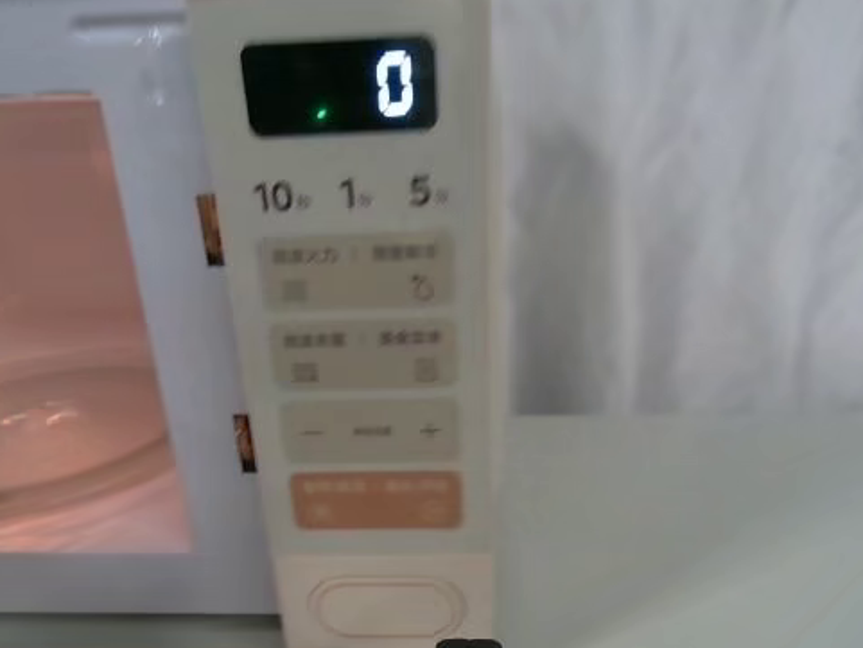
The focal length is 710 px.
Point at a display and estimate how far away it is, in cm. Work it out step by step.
Location: (372, 85)
Opposite edges: (246, 91), (436, 82)
Apparent span = sqrt((436 - 246)^2 + (91 - 82)^2) = 190 px
Real span ≈ 5.2 cm
Distance from the camera = focal length * real span / apparent span = 710 * 5.2 / 190 = 19.4 cm
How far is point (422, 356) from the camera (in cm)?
22.1
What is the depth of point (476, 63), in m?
0.19
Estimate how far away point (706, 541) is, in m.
0.36
